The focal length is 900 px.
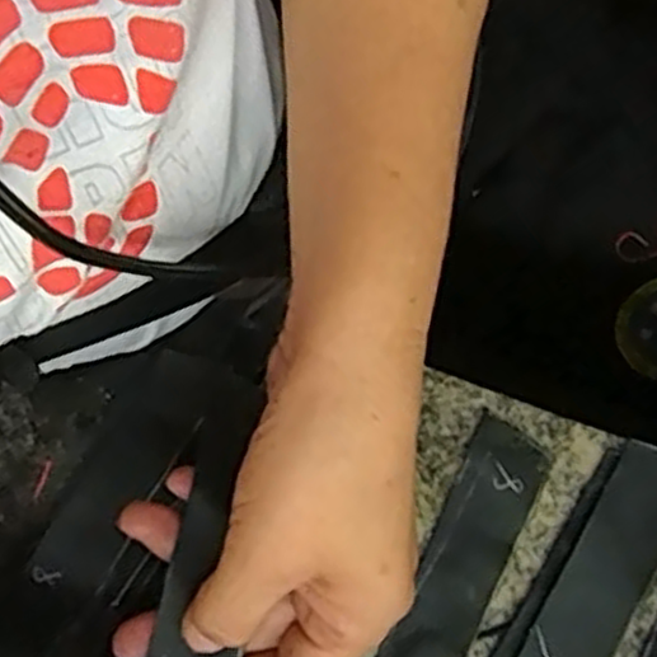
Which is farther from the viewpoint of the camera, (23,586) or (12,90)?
(23,586)

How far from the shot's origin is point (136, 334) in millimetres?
362

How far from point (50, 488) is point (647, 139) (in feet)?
1.34

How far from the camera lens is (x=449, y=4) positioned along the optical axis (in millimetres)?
275

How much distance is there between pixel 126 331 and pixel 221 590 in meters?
0.12

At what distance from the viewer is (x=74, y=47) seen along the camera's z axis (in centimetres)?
23.0

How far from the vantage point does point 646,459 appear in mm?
324

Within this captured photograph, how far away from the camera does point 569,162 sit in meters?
0.55

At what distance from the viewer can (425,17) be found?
27.2cm

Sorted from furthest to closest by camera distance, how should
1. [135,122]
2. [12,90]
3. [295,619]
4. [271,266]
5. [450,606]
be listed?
[271,266] > [450,606] > [295,619] > [135,122] > [12,90]

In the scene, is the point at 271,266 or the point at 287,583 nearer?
the point at 287,583

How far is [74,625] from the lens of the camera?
0.34 meters

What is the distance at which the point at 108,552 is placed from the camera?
0.35 m

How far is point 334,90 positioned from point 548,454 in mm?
153

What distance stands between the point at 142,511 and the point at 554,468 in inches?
5.75

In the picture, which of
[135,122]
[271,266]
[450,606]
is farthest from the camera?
[271,266]

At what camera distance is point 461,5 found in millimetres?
277

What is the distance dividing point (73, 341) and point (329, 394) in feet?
0.38

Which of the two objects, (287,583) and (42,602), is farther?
(42,602)

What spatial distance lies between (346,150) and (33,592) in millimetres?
202

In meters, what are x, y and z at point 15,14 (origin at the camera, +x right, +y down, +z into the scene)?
(-0.072, -0.073, 0.212)

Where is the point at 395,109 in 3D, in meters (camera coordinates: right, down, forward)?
(0.020, -0.066, 0.267)

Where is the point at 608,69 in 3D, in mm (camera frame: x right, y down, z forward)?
(183, -170, 567)
